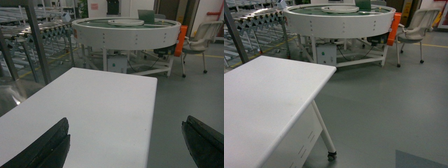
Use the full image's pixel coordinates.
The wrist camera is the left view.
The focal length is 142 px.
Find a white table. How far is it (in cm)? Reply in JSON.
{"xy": [101, 105], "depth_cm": 53.3}
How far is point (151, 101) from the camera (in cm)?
55.1
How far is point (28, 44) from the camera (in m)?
1.635
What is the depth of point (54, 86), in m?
0.661
